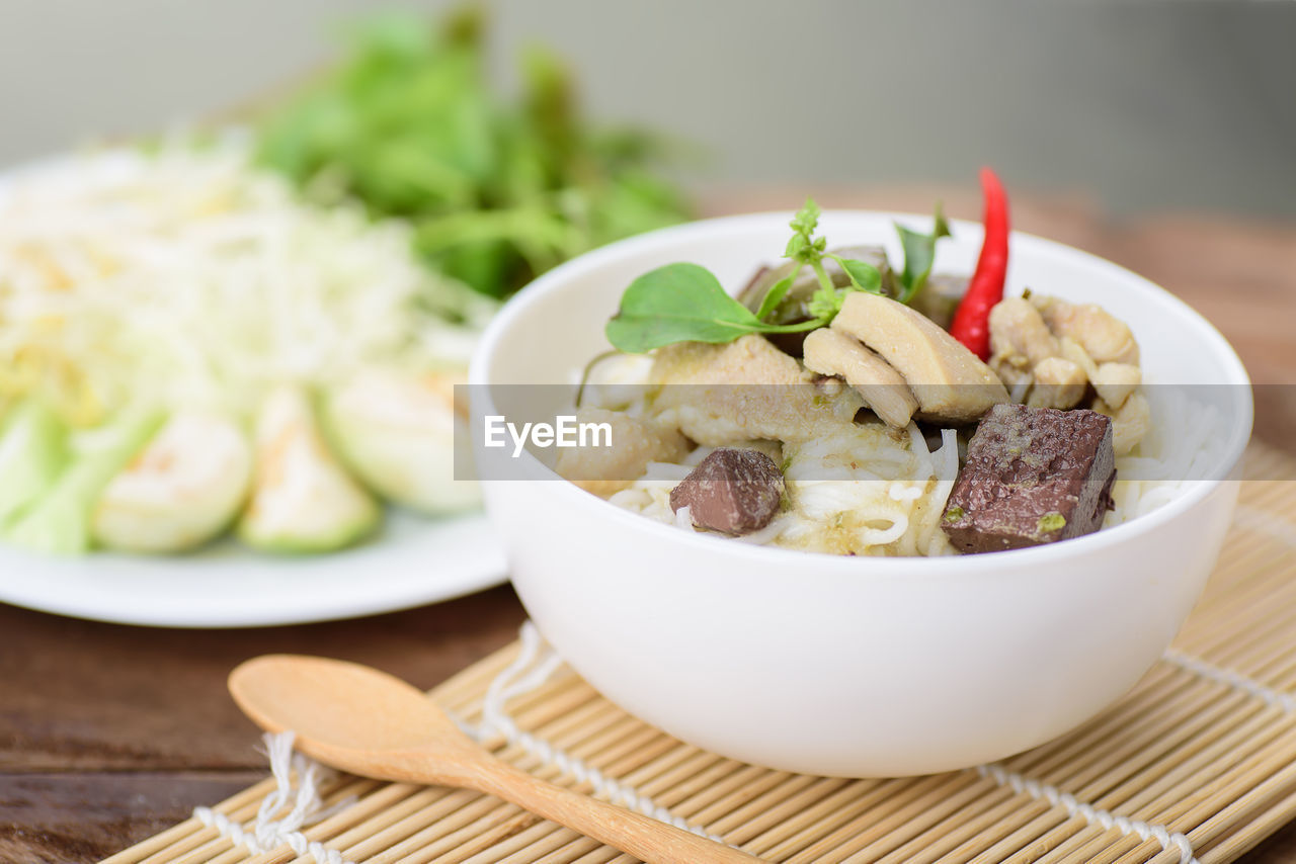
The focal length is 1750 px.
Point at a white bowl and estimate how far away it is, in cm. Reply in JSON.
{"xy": [853, 614], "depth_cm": 29.9}
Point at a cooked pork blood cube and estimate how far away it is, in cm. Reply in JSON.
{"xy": [1032, 480], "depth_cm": 30.8}
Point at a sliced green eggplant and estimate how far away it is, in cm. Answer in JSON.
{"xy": [301, 485], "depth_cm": 46.3}
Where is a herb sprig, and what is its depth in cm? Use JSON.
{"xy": [723, 315], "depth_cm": 34.3}
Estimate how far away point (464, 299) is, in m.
0.61
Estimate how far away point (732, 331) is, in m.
0.34
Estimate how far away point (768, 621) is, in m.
0.30
